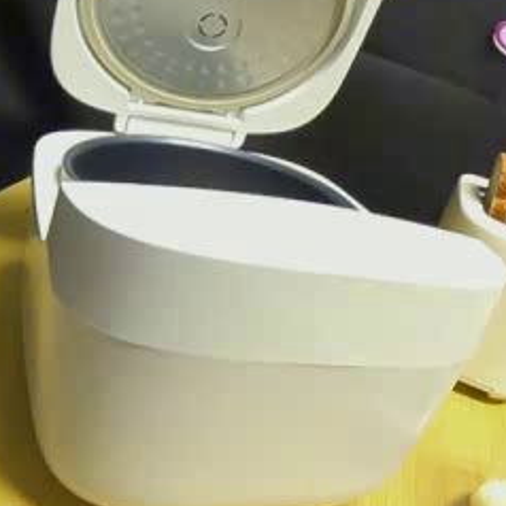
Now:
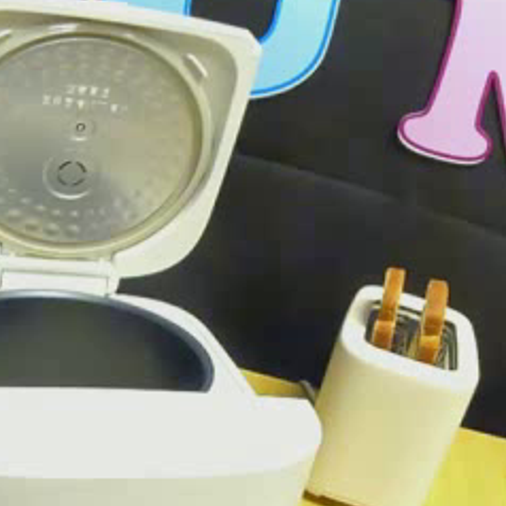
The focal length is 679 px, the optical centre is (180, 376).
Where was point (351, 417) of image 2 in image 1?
hidden
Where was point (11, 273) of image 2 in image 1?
[138, 120]
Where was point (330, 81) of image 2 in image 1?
out of view
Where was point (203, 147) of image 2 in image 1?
[343, 15]
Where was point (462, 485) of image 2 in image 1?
out of view
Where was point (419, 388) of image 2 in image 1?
out of view
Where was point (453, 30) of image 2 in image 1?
out of view
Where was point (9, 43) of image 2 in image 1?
out of view
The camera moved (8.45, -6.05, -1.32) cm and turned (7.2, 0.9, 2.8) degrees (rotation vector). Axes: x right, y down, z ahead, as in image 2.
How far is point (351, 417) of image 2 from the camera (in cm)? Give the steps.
In image 1: hidden, so can't triangulate
Depth ≈ 52.8 cm
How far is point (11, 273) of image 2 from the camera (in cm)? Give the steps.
In image 1: (138, 120)
Lens distortion: too large to triangulate
Depth ≈ 52.5 cm
